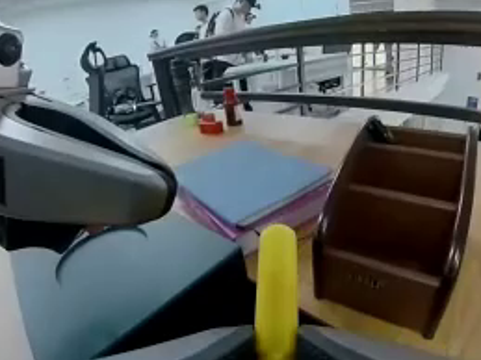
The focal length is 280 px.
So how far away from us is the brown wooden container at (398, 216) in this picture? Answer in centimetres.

Around 20.9 cm.

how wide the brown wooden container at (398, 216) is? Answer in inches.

Best guess: 4.0 in.

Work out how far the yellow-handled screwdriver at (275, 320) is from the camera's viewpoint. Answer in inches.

Its depth is about 4.3 in.

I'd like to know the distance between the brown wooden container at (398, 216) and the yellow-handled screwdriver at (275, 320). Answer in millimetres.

~142 mm

